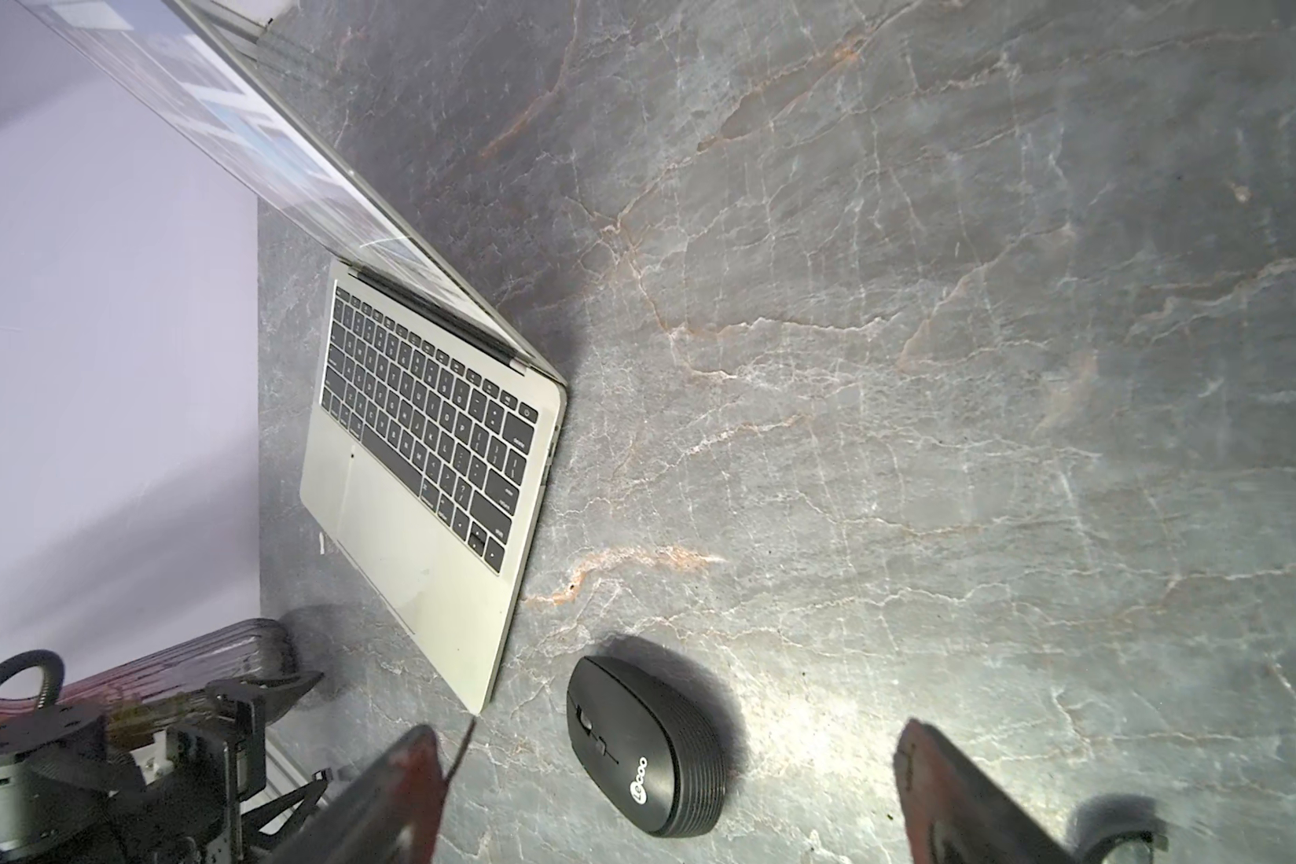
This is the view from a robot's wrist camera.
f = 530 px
What depth direction, closer to the camera or farther from it, takes the black mouse to the laptop?
Farther
Does the black mouse have a width below 31 millimeters?
No
Is the black mouse found to the left or right of the laptop in this wrist-cam image?
Right
In this photo, which way must the black mouse travel vertically to reach the laptop: up or down?
Up
